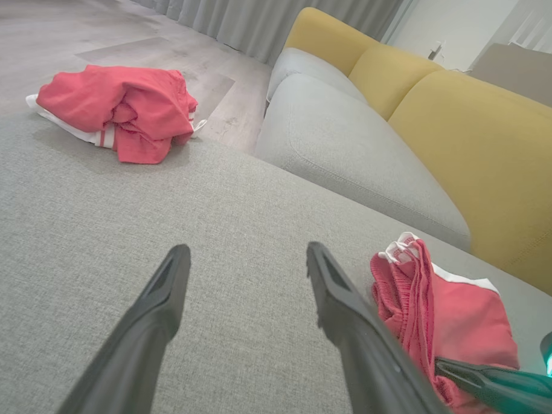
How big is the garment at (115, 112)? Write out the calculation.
Actual span ≈ 15.3 cm
Edge pixels: (39, 106), (190, 119)
Span in the image = √((190 − 39)² + (119 − 106)²) = 152 px
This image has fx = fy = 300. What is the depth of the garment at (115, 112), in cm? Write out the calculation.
Depth = focal length × actual span ÷ span in the image = 300 × 15.3 ÷ 152 = 30.2 cm
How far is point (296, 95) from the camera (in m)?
1.091
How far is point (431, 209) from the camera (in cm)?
71.5
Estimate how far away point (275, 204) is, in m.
0.357
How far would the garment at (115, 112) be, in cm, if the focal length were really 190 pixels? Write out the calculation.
Depth = focal length × actual span ÷ span in the image = 190 × 15.3 ÷ 152 = 19.1 cm
